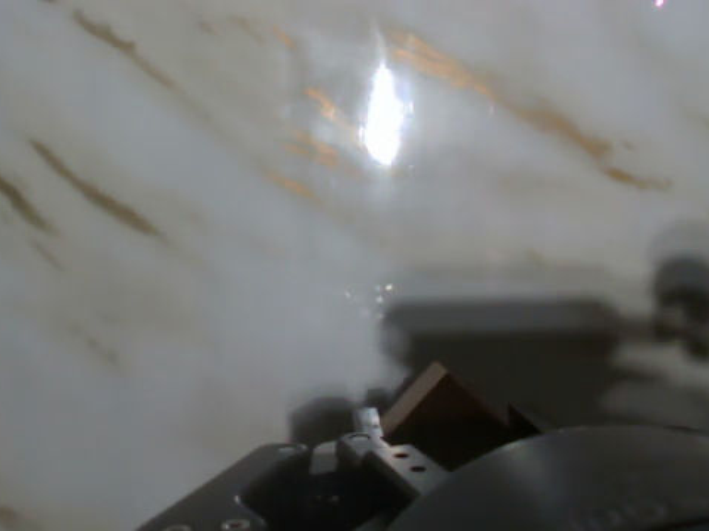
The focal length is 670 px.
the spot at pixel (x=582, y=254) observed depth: 28.3 cm
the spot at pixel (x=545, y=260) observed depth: 28.4 cm
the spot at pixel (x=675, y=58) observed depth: 27.4 cm
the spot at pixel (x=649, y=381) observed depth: 28.7 cm
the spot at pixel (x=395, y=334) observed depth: 29.0 cm
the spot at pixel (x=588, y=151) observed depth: 27.9 cm
